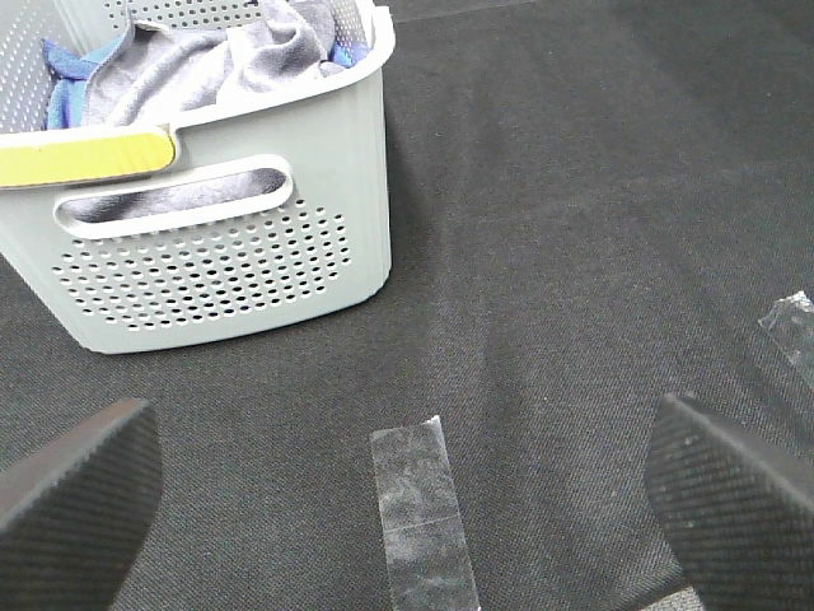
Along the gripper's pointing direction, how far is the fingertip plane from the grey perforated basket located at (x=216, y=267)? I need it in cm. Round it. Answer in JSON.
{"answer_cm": 27}
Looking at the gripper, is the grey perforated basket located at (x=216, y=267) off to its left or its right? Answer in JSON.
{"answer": "left"}
